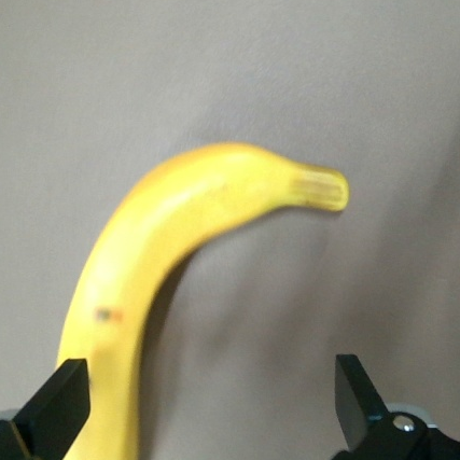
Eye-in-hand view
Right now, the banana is 7.0 cm from the gripper tips.
